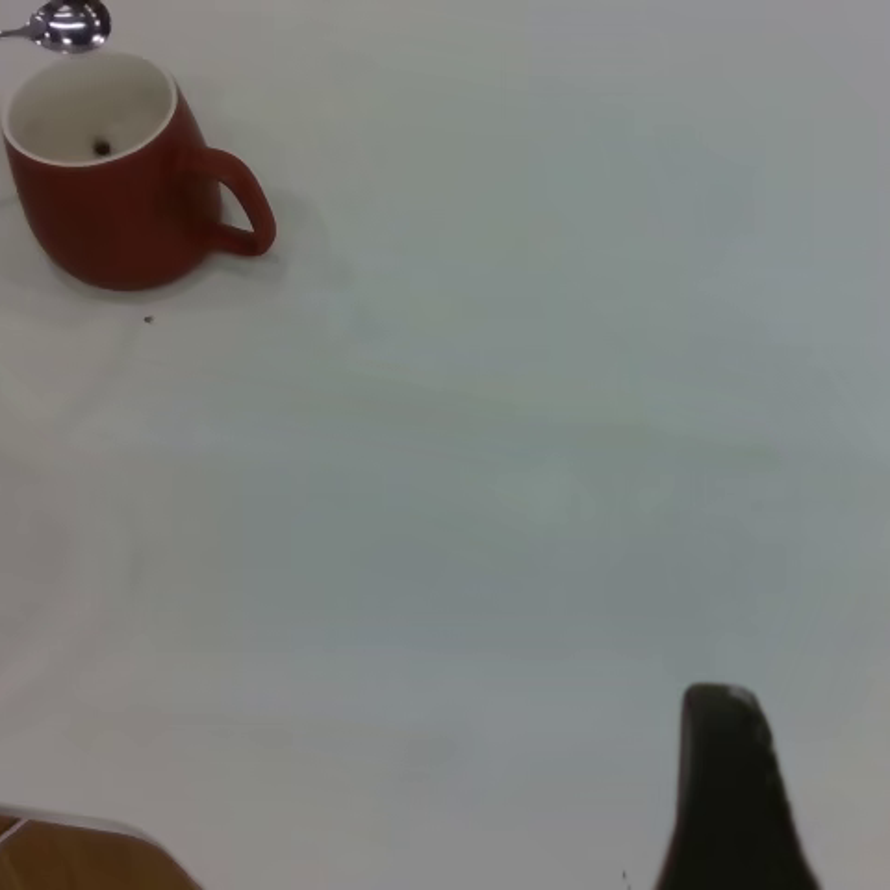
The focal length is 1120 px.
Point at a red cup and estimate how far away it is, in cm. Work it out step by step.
Position in the image: (114, 195)
Endpoints: (21, 199), (204, 144)
Span in the image = √((204 - 21)² + (199 - 144)²) = 191 px
True span ≈ 8.8 cm
Distance = focal length · true span / span in the image = 1120 · 8.8 / 191 = 51.6 cm
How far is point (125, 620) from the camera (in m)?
0.494
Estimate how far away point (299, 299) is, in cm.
58.7
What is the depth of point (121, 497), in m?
0.525
